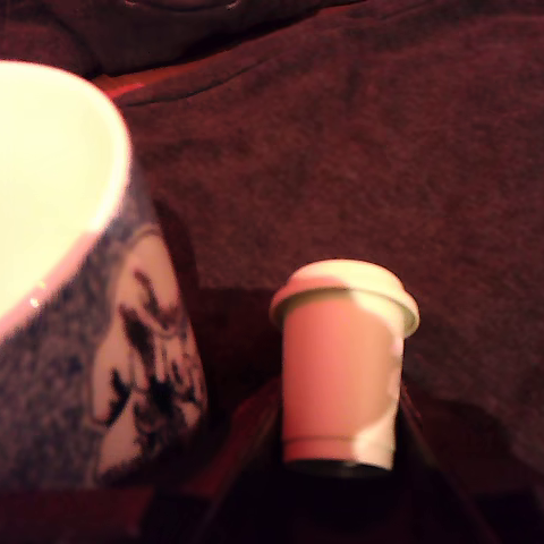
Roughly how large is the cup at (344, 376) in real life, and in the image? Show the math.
True size ≈ 4.5 cm
Opposite edges: (344, 260), (344, 475)
Apparent size = 475 - 260 = 215 px
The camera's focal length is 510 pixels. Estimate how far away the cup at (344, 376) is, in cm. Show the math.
Depth = focal length × true size / apparent size = 510 × 4.5 / 215 = 10.7 cm
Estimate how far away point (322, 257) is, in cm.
15.9
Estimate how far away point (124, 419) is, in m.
0.081
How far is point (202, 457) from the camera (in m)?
0.087
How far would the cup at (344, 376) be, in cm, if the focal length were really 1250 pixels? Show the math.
Depth = focal length × true size / apparent size = 1250 × 4.5 / 215 = 26.2 cm
